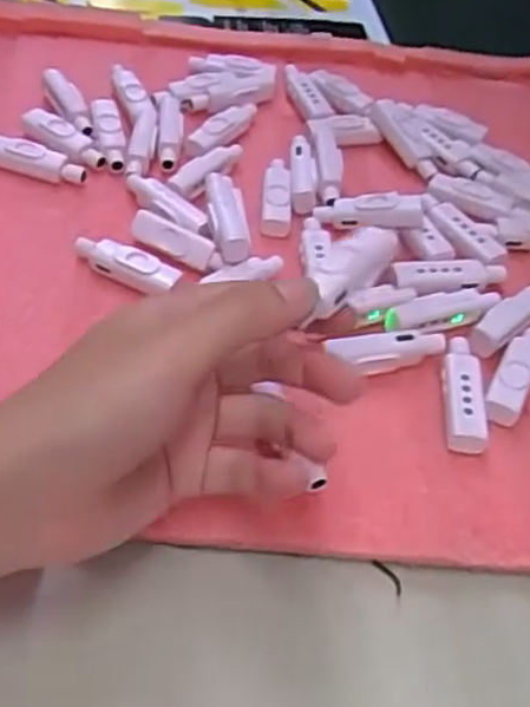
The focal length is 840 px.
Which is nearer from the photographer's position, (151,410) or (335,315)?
(151,410)

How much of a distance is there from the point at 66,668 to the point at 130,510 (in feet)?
0.200

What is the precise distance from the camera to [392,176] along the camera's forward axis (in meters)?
0.483

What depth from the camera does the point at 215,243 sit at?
400mm

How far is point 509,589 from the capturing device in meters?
0.330

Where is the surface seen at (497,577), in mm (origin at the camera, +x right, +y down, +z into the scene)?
(89, 86, 332)

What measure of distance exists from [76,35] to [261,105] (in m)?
0.138

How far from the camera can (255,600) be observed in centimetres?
31.6

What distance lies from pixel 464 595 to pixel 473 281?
0.156 meters

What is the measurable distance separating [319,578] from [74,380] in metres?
0.129

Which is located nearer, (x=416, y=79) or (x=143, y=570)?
(x=143, y=570)

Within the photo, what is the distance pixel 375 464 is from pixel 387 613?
56 millimetres

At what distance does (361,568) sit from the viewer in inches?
12.87

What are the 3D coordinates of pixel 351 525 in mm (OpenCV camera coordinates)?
(33, 65, 326)

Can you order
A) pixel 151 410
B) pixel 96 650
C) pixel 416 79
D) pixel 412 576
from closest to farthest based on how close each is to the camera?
pixel 151 410, pixel 96 650, pixel 412 576, pixel 416 79

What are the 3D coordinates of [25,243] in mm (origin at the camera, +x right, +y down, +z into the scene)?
(-118, -54, 409)

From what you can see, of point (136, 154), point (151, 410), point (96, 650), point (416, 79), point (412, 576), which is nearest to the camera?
point (151, 410)

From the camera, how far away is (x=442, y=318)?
0.393 metres

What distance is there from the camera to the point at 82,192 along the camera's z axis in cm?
43.9

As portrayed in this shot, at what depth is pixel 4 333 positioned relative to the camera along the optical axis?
14.72 inches

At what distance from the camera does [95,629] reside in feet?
0.980

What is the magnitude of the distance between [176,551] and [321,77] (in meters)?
0.331
